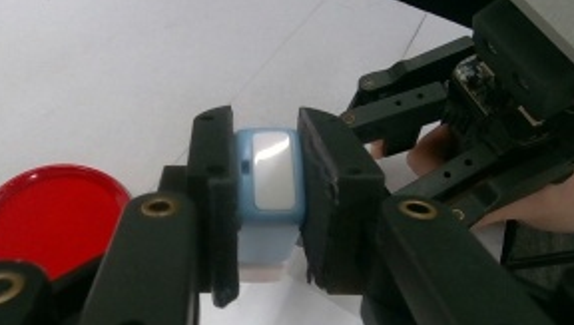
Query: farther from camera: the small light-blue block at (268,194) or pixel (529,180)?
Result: Pixel (529,180) lies farther out.
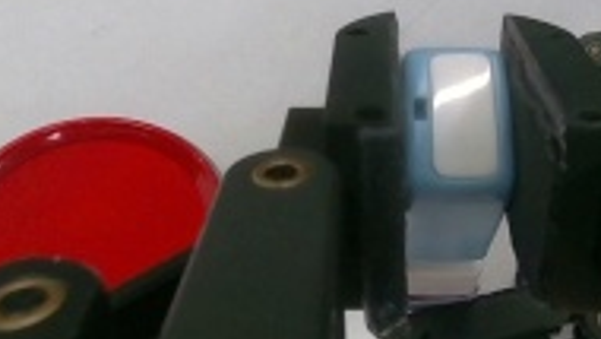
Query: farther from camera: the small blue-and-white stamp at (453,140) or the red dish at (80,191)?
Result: The red dish lies farther out.
